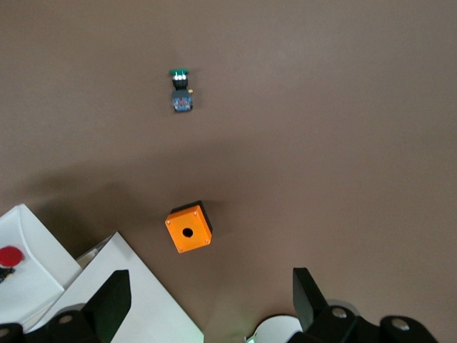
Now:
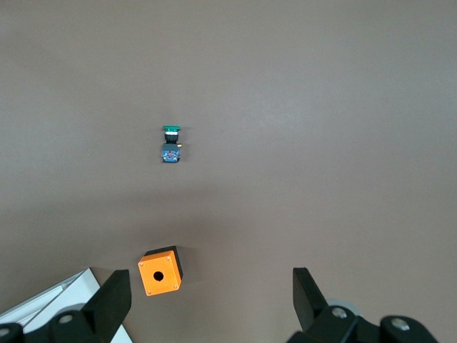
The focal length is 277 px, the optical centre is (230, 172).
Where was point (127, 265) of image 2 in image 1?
[155, 225]
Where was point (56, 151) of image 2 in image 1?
[60, 115]
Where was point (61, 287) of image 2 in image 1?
[93, 252]
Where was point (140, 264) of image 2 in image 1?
[167, 222]
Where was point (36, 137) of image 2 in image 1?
[36, 102]
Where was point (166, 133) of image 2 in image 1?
[173, 79]
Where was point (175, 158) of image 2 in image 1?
[187, 106]
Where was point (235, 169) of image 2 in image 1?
[255, 111]
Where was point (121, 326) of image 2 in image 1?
[159, 282]
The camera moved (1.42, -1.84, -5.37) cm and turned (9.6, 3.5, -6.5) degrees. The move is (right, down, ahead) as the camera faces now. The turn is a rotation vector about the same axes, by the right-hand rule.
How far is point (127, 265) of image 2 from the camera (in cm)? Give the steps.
In image 1: (155, 225)
Lens distortion: small
With the camera's turn undone = (155, 225) rotated by (-9.6, -3.5, 6.5) degrees = (124, 266)
Shift in x = 124 - 127 = -3 px, too small to triangulate
Depth ≈ 65.6 cm
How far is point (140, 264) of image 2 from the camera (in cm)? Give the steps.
In image 1: (167, 222)
Lens distortion: small
With the camera's turn undone = (167, 222) rotated by (-9.6, -3.5, 6.5) degrees = (137, 264)
Shift in x = 137 - 140 = -3 px, too small to triangulate
Depth ≈ 59.2 cm
